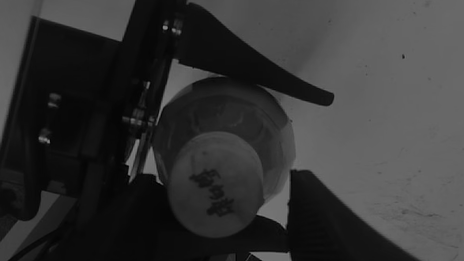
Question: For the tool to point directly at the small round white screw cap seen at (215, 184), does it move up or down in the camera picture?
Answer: Up

